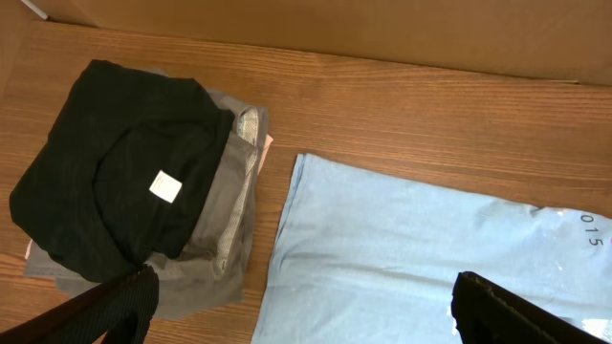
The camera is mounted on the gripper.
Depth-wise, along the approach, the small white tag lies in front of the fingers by 24.7 centimeters.
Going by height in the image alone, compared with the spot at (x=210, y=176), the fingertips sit lower.
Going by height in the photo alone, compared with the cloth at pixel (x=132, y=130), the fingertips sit lower.
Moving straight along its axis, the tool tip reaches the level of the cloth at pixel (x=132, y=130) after 25.7 centimeters.
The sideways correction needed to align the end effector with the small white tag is 16.3 centimeters left.
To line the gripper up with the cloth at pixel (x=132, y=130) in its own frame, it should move 19.3 centimeters left and 3.6 centimeters down.
